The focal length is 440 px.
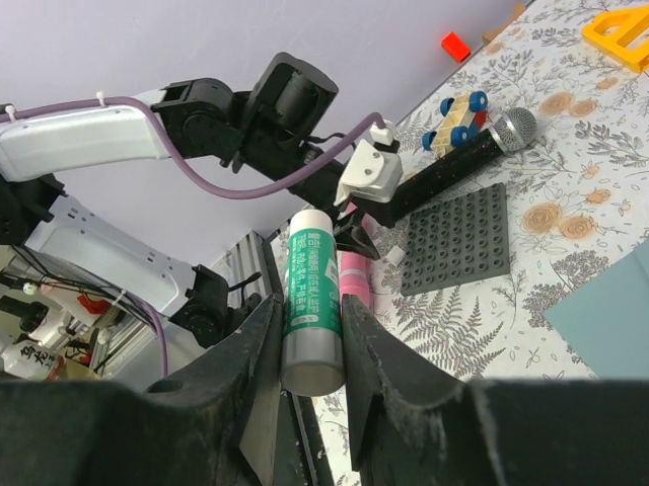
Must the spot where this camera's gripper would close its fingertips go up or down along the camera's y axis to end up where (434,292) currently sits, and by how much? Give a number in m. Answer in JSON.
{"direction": "down", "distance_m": 0.036}

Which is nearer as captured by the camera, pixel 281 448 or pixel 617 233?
pixel 617 233

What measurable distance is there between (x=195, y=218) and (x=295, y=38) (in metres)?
0.393

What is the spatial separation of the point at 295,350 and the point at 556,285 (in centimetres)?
36.8

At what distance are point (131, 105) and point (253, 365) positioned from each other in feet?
1.342

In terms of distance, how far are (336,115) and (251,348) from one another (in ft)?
2.649

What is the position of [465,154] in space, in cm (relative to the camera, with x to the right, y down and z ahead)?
(17.7, -11.2, 55.6)

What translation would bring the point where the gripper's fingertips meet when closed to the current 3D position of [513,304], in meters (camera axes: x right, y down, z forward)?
(0.188, 0.040, 0.282)

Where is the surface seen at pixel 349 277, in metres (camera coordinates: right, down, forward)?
(0.031, 0.044, 0.557)

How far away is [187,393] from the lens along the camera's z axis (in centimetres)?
6.6

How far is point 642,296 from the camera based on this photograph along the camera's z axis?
1.176ft

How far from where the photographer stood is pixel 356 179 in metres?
0.398

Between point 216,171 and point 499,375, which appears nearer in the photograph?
point 499,375

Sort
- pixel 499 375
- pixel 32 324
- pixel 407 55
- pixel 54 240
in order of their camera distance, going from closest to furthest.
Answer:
pixel 499 375 → pixel 54 240 → pixel 407 55 → pixel 32 324

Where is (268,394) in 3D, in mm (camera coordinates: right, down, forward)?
(-13, 34, 98)

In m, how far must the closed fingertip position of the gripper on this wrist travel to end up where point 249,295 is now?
0.628

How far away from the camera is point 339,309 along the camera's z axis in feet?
0.470

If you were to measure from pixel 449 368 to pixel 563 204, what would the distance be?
0.209 m

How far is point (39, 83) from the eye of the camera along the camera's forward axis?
0.702 meters

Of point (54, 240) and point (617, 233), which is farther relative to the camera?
point (54, 240)

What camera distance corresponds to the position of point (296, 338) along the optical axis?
0.127m

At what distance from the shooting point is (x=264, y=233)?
94.3cm

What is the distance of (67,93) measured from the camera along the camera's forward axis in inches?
28.33

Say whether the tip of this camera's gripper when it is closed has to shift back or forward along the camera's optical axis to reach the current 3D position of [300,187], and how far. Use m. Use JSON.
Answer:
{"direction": "forward", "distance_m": 0.319}

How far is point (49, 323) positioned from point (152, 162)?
0.882m

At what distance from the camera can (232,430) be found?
0.201 feet

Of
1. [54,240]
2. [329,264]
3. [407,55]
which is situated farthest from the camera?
[407,55]
